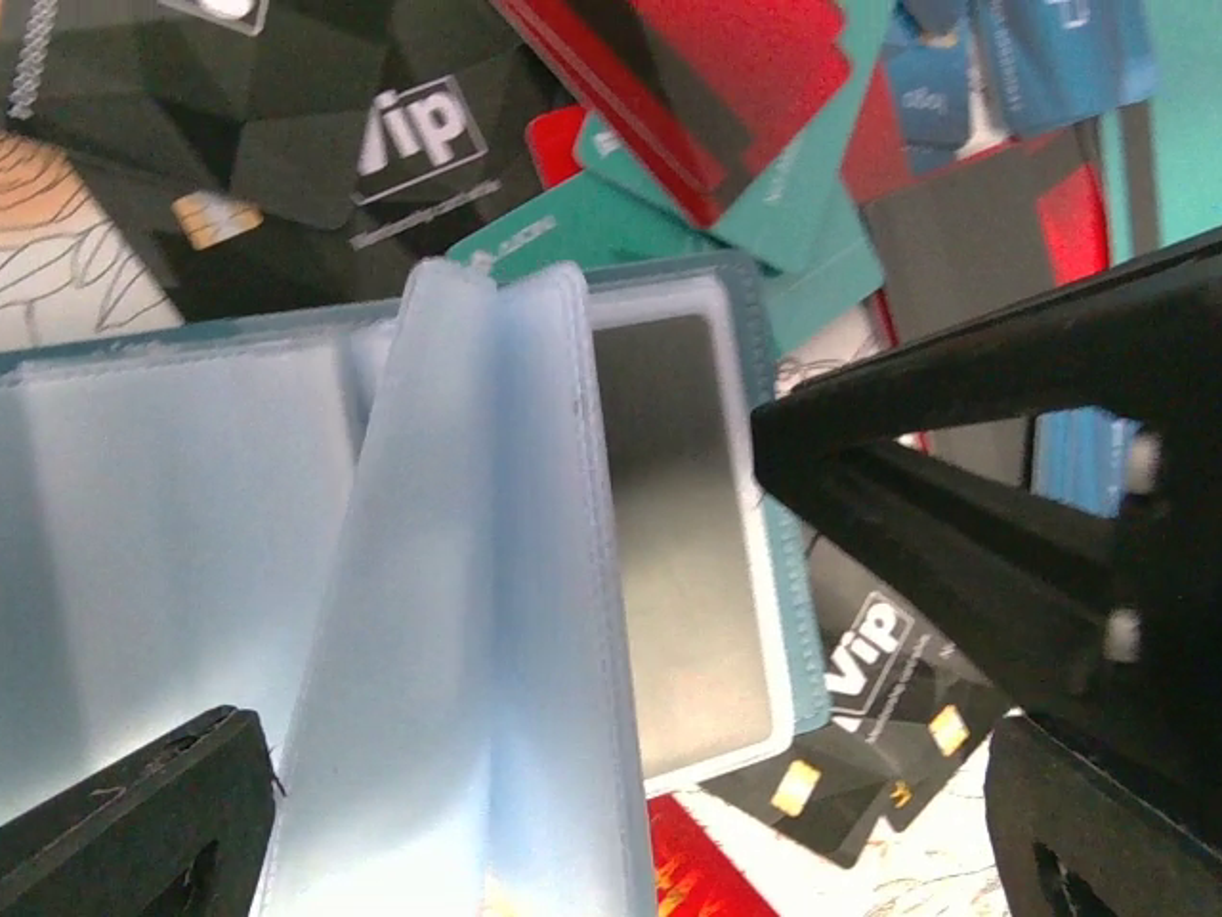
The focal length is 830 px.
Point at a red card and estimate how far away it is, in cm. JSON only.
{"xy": [554, 128], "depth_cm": 15.6}
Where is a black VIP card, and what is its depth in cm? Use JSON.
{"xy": [863, 772], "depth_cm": 19.3}
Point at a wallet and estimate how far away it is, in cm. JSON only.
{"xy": [266, 514], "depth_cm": 12.9}
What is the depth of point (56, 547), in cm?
12.1
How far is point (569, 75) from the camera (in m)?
0.15
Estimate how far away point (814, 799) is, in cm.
18.8
